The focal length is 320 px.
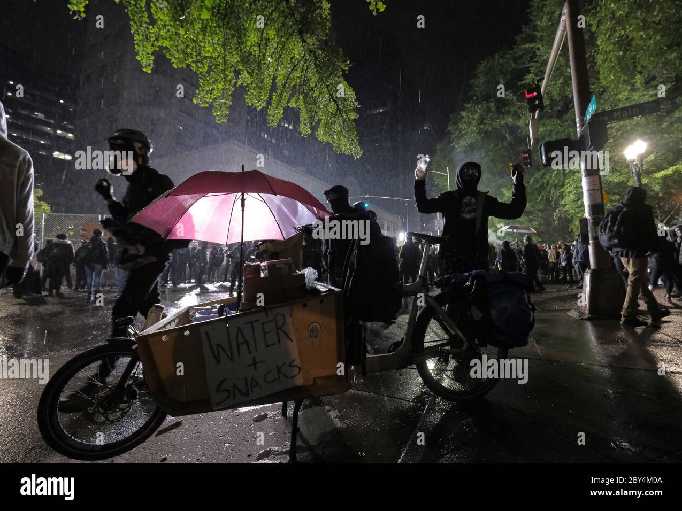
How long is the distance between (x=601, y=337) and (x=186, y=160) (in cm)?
4579

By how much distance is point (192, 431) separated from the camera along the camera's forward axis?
94.0 inches

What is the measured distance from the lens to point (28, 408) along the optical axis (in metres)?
2.76

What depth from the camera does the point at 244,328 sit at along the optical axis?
2.02 metres

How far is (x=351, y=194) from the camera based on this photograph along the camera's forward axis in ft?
221

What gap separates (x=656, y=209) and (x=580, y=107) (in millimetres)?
17350

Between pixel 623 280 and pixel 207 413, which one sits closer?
pixel 207 413

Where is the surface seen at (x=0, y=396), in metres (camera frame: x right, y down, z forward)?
(-3.18, 1.32, 2.96)

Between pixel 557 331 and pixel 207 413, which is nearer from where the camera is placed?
pixel 207 413

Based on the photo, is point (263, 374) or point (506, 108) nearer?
point (263, 374)

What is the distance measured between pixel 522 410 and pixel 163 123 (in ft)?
186

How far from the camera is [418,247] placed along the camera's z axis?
37.0 feet

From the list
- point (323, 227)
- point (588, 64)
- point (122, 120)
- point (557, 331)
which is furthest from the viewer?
point (122, 120)

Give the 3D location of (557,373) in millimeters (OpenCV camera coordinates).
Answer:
(2232, 1225, 3282)

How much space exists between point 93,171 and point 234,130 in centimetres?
2153

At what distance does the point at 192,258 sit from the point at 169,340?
544 inches

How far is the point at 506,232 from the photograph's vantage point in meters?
28.6

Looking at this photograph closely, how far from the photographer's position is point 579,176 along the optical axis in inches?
630

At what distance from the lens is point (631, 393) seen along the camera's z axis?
2.78m

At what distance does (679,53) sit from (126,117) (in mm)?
57346

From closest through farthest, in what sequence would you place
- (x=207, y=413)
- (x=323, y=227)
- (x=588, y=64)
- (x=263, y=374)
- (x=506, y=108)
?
(x=263, y=374)
(x=207, y=413)
(x=323, y=227)
(x=588, y=64)
(x=506, y=108)

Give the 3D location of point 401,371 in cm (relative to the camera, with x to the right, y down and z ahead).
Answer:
(69, 131, 358)

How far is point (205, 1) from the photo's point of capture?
194 inches
